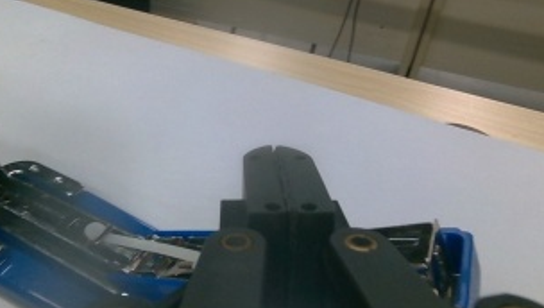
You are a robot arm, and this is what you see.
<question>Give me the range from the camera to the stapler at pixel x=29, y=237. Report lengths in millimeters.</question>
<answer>151 millimeters from the camera.</answer>
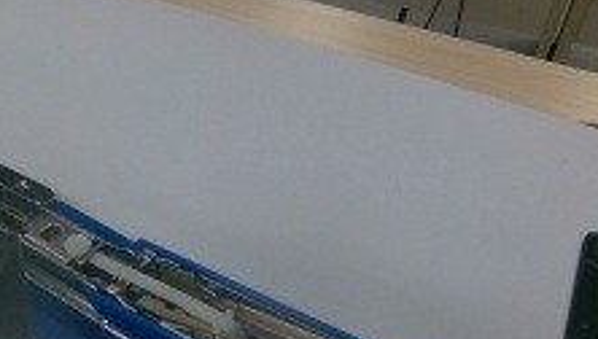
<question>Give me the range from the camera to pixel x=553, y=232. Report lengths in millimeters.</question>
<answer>232 millimeters from the camera.</answer>
